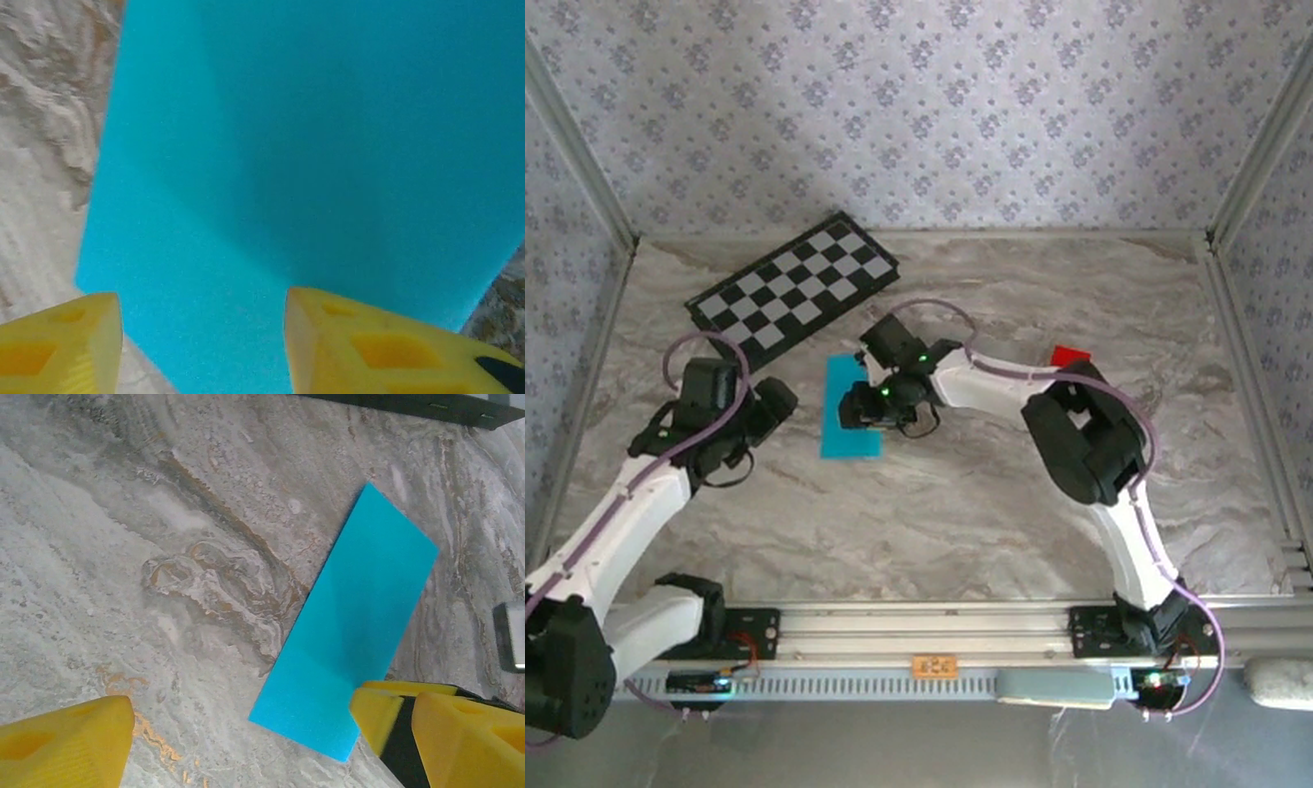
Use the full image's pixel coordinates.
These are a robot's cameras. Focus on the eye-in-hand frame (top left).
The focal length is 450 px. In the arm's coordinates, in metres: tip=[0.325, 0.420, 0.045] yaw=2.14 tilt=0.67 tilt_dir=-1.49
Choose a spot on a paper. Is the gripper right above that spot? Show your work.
Paper: pixel (336, 95)
Going straight down, the gripper lands at: (245, 280)
Gap right in the image ≈ 0.022 m
Gap up in the image ≈ 0.044 m
Image right, in the arm's axes = (cos(yaw), sin(yaw)) = (cos(2.14), sin(2.14)) = (-0.539, 0.842)
Image up, in the arm's axes = (-sin(yaw), cos(yaw)) = (-0.842, -0.539)
Move = gap right * image right + gap up * image up = 0.022 * (-0.539, 0.842) + 0.044 * (-0.842, -0.539) = (-0.049, -0.005) m
Target = tip + move = (0.325, 0.420) + (-0.049, -0.005) = (0.276, 0.415) m
Distance to move = sqrt((-0.049)^2 + (-0.005)^2) = 0.049 m
Lined up (within 0.02 m)? 0.049 >= 0.02, so no
